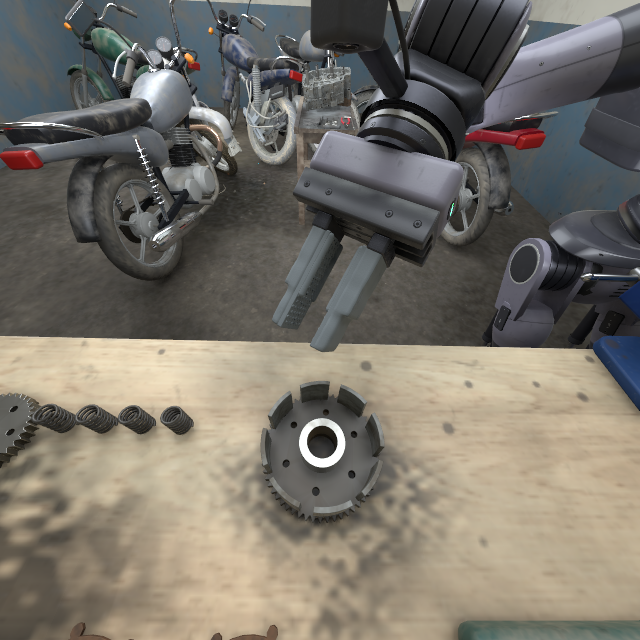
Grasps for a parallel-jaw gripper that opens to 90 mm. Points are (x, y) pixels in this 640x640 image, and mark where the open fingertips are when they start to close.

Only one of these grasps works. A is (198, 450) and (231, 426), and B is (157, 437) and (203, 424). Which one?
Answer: B

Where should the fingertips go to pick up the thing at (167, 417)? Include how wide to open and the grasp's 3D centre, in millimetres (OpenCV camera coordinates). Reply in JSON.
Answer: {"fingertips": [[162, 443], [198, 406]], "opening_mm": 39, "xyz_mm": [-126, 95, 240]}

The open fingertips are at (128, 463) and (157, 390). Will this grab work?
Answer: Yes

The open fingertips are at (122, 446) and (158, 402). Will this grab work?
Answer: Yes

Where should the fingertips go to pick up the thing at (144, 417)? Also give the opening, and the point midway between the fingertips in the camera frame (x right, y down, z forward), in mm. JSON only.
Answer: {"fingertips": [[123, 443], [160, 404]], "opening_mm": 39, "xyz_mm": [-161, 94, 239]}

